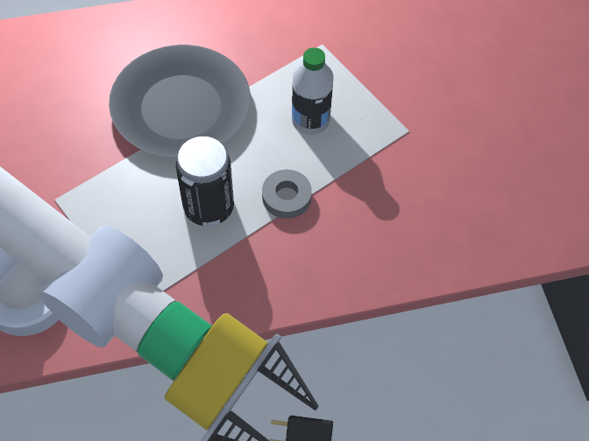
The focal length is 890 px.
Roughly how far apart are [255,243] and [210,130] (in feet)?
0.642

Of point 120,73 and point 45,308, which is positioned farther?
point 120,73

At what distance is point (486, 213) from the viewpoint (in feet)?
4.135

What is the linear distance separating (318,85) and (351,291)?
11.29 inches

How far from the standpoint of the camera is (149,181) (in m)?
1.275

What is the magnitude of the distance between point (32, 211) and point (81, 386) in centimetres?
101.6

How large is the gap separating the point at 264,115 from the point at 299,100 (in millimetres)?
94

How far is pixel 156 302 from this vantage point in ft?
2.895

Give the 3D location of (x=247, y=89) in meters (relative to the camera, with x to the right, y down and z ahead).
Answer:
(-0.070, -0.195, 1.331)

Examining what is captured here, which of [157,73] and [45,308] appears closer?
[45,308]

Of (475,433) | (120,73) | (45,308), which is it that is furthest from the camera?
(475,433)

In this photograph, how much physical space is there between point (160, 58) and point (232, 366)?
0.647 m

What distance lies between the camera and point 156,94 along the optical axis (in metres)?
1.346

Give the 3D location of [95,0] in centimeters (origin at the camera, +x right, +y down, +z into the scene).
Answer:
(-52.2, -57.7, 235.4)

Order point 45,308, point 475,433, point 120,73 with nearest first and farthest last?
point 45,308
point 120,73
point 475,433

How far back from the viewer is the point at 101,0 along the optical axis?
2355 millimetres

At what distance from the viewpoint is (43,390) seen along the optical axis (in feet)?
5.988

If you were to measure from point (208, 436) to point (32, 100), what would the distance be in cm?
68.0

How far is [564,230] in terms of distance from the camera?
1249mm

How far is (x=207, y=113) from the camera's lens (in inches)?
52.41

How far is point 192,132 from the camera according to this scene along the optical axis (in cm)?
131.3

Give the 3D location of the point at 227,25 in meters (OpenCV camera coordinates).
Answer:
(-0.107, -0.310, 1.425)
